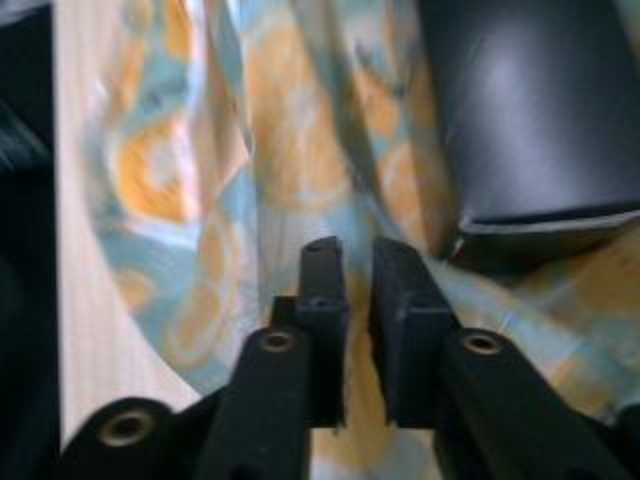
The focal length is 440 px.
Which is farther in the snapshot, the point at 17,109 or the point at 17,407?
the point at 17,109

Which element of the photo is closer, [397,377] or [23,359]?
[397,377]

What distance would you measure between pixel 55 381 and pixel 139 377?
9.9 cm

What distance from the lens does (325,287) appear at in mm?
82

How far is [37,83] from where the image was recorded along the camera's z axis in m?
0.245

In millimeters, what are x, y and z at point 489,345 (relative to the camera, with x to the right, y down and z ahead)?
(27, 17, 70)

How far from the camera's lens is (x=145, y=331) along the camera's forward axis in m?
0.145

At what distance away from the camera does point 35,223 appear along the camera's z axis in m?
0.223

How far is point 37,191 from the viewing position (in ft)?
0.749

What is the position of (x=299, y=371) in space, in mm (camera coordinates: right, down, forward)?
(-3, 19, 62)

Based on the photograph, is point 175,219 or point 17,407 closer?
point 175,219

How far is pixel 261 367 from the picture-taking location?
0.207 feet

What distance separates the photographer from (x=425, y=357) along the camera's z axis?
0.074 m

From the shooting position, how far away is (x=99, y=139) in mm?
171

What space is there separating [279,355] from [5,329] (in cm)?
20.0

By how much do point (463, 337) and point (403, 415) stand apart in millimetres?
18

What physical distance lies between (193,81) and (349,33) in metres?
0.065
